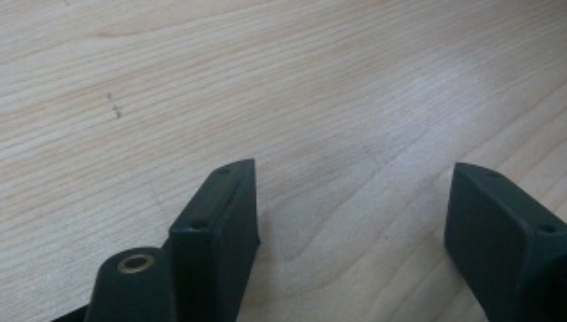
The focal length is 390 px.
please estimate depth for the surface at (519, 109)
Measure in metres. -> 0.129 metres.
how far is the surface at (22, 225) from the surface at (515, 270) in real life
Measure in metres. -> 0.125 metres.
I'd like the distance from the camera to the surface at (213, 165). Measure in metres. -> 0.123 metres.
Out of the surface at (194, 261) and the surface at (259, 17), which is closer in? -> The surface at (194, 261).
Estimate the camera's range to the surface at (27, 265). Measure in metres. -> 0.109 metres.
